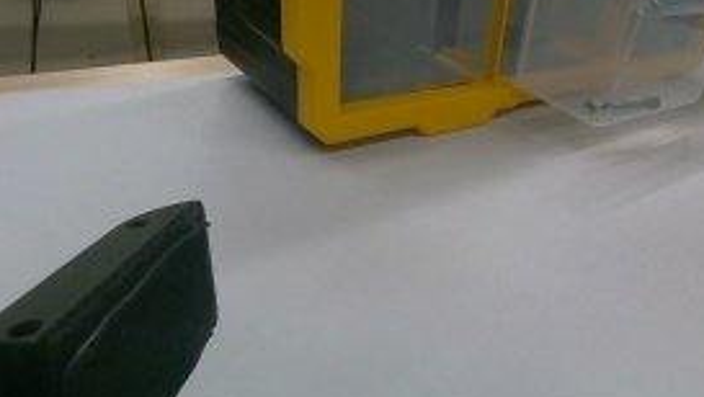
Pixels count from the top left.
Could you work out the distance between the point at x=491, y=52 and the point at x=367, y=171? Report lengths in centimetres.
Straight line: 12.3 centimetres.
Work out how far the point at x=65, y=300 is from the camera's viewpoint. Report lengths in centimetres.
The depth is 6.6 centimetres.
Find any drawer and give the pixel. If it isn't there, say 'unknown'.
x=633, y=32
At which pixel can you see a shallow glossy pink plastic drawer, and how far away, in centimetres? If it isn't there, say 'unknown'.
unknown
